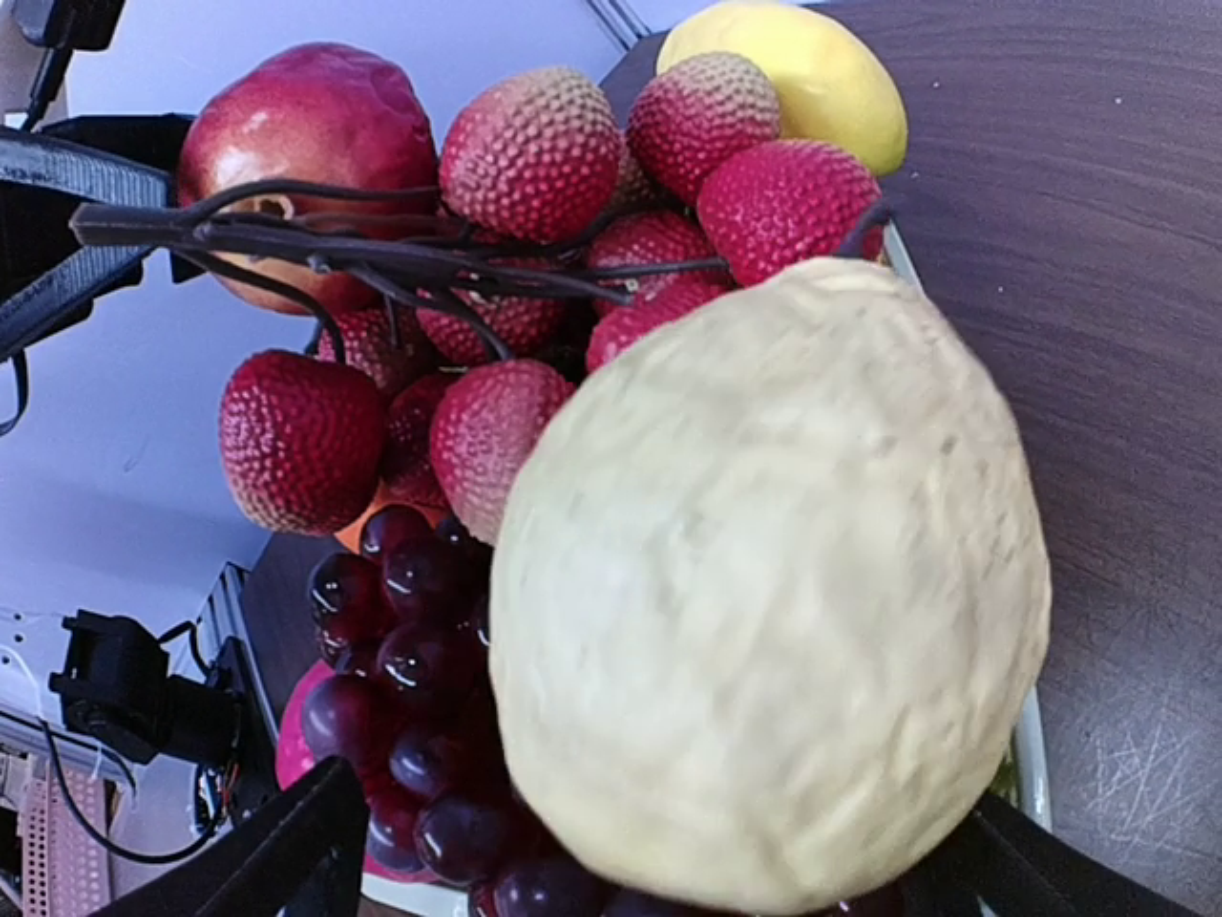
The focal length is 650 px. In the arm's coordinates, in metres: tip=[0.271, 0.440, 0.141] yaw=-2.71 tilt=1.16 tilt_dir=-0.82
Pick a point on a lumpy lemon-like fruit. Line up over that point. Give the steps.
Lumpy lemon-like fruit: at (783, 593)
Spot straight below the gripper: (860, 817)
Error right in the image ≈ 0.044 m, after correcting for the viewing angle (in raw pixels, the point is left of the landing spot)
Error up in the image ≈ 0.012 m
Image right, in the arm's axes = (cos(yaw), sin(yaw)) = (cos(-2.71), sin(-2.71)) = (-0.908, -0.418)
Image up, in the arm's axes = (-sin(yaw), cos(yaw)) = (0.418, -0.908)
Move = error right * image right + error up * image up = 0.044 * (-0.908, -0.418) + 0.012 * (0.418, -0.908) = (-0.035, -0.029) m
Goal = tip + move = (0.271, 0.440) + (-0.035, -0.029) = (0.236, 0.411) m
Length of the move = sqrt((-0.035)^2 + (-0.029)^2) = 0.045 m
Lined up before the move (within 0.02 m)? 0.045 >= 0.02, so no
